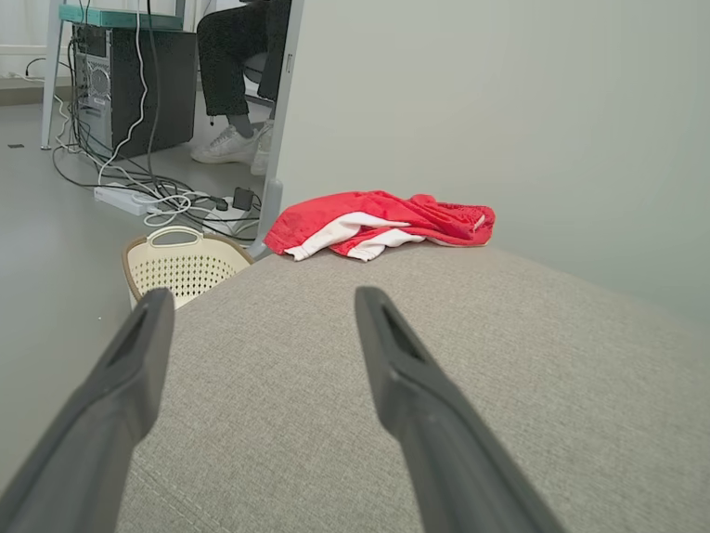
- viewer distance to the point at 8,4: 169.8 centimetres.
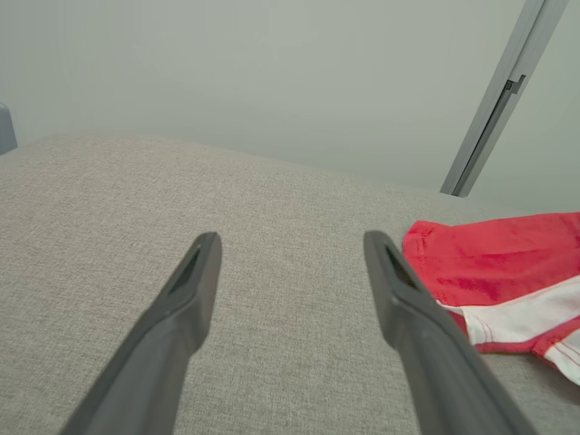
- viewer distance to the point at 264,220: 32.0 centimetres.
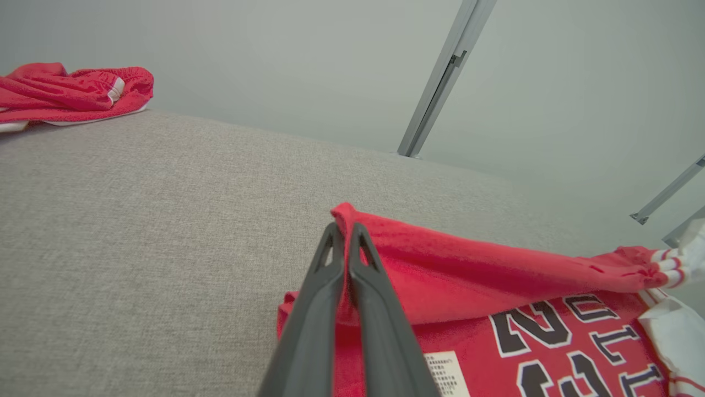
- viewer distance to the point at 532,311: 21.2 centimetres.
